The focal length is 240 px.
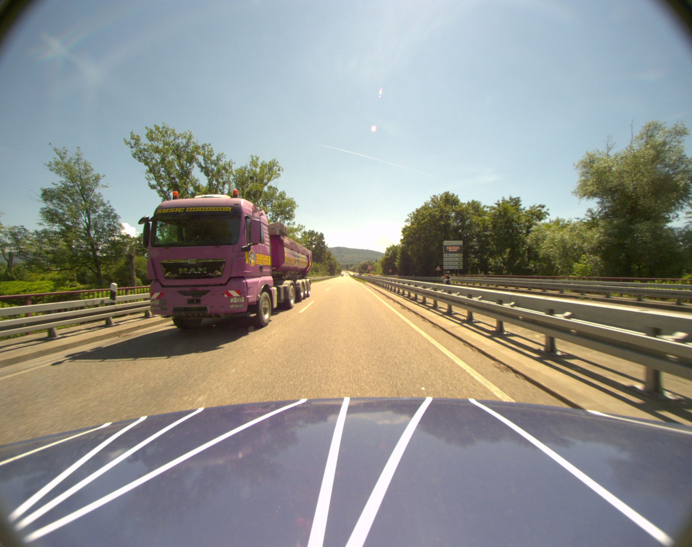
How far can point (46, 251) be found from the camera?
3364 centimetres

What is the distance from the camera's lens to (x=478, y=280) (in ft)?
88.6

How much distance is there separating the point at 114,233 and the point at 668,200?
70983mm

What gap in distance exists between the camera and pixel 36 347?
5.48 metres

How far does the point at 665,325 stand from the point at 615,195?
86.3 feet

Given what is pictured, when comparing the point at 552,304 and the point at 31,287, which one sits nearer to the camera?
the point at 552,304

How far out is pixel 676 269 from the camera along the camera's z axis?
19.8 m

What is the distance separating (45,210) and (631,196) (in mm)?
73669

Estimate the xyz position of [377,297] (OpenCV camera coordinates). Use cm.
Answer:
(193, 140, 1568)

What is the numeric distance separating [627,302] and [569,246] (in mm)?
14219

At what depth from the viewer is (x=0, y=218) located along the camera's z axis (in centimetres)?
921

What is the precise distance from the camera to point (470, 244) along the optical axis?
130 feet

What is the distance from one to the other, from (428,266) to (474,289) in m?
23.4

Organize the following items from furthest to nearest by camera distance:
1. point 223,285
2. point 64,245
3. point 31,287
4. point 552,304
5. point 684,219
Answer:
point 31,287 → point 64,245 → point 684,219 → point 552,304 → point 223,285

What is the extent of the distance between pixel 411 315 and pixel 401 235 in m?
58.4

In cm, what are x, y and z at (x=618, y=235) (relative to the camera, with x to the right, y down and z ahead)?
(2635, -397, 2361)

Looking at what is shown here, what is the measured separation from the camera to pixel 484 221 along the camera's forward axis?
3778cm

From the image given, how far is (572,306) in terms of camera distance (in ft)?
39.1

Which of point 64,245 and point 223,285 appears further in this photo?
point 64,245

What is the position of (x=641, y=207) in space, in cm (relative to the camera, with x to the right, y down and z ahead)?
(2661, -624, 2198)

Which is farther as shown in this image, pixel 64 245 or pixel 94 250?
pixel 94 250

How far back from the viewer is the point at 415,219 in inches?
2009

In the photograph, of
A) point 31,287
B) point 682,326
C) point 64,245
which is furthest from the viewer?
point 31,287
